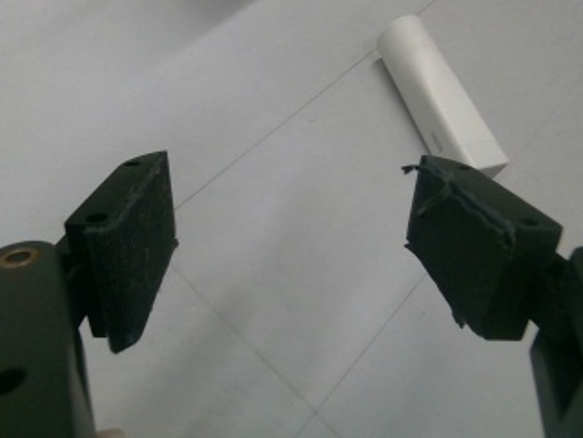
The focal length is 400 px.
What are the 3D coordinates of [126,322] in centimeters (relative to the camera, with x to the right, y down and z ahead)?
(-3.4, 2.1, 7.8)

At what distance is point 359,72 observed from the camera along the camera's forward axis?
20.9 centimetres

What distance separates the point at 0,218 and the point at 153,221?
0.106 meters

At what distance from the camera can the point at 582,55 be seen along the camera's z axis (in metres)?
0.227

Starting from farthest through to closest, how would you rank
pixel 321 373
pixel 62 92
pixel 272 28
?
pixel 272 28 > pixel 62 92 > pixel 321 373

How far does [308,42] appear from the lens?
0.700 feet

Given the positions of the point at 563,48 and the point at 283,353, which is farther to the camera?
the point at 563,48

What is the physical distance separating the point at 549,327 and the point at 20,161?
195 millimetres

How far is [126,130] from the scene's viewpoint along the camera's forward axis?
7.03 inches

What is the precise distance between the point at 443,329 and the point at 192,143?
5.13 inches

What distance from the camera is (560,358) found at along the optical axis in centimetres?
6.9

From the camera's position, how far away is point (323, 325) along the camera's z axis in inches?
5.80

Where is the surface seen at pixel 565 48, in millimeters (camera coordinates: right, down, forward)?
(152, -95, 228)

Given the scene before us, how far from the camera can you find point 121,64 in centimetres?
19.7

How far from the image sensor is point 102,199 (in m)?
0.080

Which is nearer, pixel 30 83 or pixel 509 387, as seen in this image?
pixel 509 387

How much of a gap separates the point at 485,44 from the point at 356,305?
6.66 inches

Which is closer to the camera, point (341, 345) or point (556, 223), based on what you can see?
point (556, 223)

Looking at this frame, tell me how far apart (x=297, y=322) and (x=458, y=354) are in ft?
0.194

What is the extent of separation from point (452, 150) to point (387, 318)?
0.075 meters

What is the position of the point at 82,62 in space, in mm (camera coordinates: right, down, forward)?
(-108, -81, 195)

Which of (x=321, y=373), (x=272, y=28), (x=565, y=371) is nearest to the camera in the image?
(x=565, y=371)

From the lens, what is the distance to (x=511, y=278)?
0.077 meters
